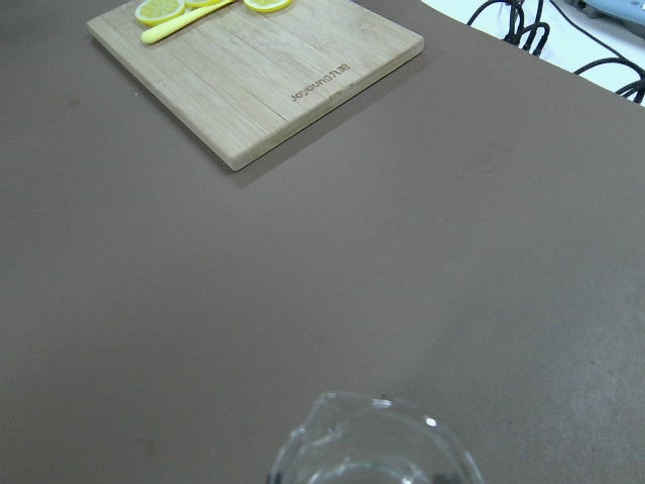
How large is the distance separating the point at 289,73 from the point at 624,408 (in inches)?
15.24

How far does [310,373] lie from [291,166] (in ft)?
0.615

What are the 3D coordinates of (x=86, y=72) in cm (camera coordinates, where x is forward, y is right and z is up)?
(53.0, -27.1, 19.2)

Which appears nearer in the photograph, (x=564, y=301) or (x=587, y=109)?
(x=564, y=301)

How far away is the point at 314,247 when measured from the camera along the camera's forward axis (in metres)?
0.360

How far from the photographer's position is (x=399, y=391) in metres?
0.291

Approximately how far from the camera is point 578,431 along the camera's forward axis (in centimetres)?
26.8

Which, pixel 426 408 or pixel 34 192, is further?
pixel 34 192

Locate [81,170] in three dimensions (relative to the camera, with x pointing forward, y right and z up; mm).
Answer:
(436, -227, 65)

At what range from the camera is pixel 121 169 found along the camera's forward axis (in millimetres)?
432

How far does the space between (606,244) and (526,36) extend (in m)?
0.353

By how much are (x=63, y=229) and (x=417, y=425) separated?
324 mm

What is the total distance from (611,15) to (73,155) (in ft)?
2.257

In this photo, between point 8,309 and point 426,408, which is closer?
point 426,408

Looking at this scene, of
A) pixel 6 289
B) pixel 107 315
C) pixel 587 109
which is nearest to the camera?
pixel 107 315

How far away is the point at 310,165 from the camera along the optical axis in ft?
1.346

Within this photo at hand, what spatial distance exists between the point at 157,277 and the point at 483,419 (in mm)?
249

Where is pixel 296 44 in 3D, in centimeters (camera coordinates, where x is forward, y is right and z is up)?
(48.7, -2.8, 20.5)

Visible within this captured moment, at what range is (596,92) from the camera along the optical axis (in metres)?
0.427

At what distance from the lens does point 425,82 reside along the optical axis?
459 millimetres

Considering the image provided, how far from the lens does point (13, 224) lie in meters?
0.406

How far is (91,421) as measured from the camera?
0.982ft

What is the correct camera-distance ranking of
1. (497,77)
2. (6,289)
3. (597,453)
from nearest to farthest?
(597,453) < (6,289) < (497,77)
